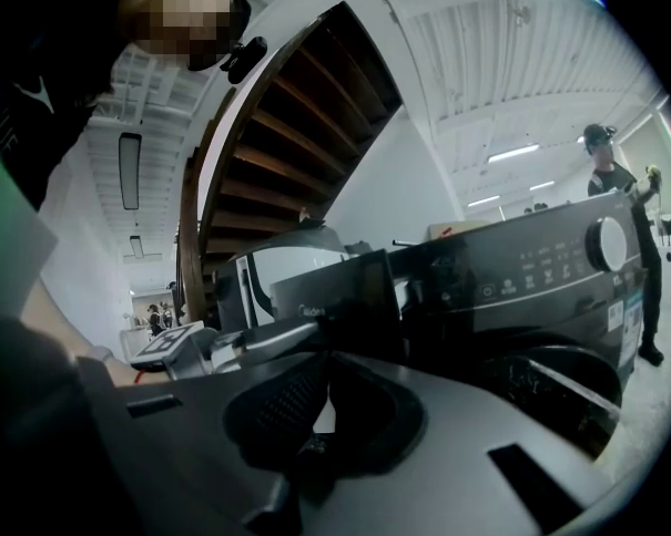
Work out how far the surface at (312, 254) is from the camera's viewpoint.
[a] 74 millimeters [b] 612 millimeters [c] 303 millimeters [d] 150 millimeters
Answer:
[b]
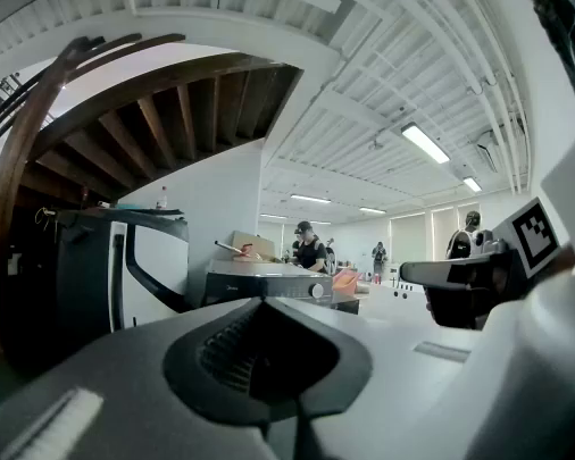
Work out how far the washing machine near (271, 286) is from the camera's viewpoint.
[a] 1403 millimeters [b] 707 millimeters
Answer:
[b]
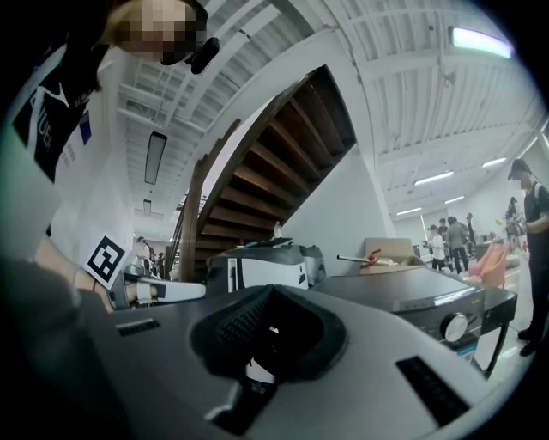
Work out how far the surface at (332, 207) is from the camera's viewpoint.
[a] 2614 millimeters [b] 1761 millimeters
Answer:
[b]
